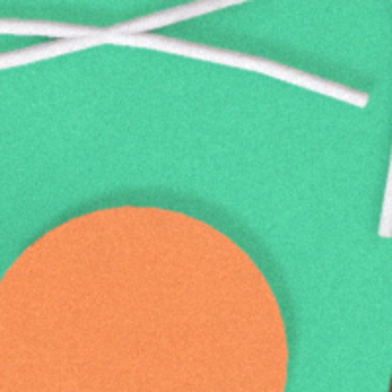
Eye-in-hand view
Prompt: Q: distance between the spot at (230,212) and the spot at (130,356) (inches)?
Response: 2.2 inches

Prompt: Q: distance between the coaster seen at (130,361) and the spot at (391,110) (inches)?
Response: 4.6 inches

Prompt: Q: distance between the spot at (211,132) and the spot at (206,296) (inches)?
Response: 2.1 inches

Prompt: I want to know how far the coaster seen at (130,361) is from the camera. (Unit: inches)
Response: 9.0 inches

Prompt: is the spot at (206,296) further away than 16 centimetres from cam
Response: yes

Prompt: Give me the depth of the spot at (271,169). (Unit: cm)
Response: 24.2 centimetres

